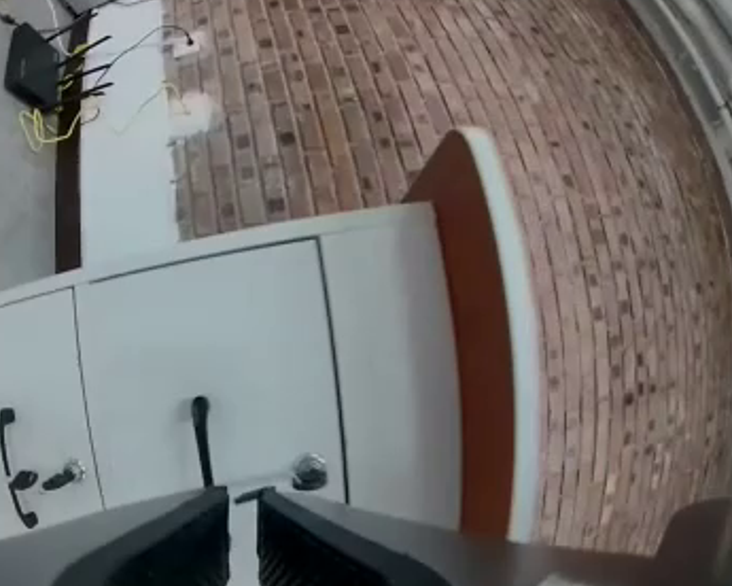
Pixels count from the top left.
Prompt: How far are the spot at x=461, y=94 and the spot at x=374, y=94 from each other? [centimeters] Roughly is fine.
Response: 25 cm

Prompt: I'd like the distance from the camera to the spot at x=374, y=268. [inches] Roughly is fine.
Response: 8 in

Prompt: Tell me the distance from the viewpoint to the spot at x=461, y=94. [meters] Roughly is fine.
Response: 0.90 m

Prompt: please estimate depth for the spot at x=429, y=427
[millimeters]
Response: 196 mm

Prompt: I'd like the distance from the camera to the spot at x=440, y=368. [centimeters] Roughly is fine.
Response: 20 cm

